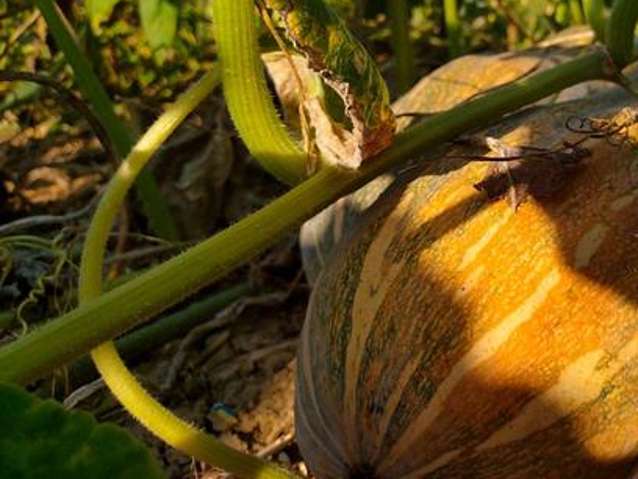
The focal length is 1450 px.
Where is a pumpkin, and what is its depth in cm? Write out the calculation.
Pixel: (416, 107)
Opposite edges: (301, 232), (588, 28)
Size in pixels = sqrt((588 - 301)^2 + (232 - 28)^2) = 352 px
True size: about 22.1 cm
Distance from the camera = focal length * true size / size in pixels = 1450 * 22.1 / 352 = 91.0 cm
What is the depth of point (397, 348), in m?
0.709
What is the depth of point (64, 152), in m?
1.089
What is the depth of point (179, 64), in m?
1.162
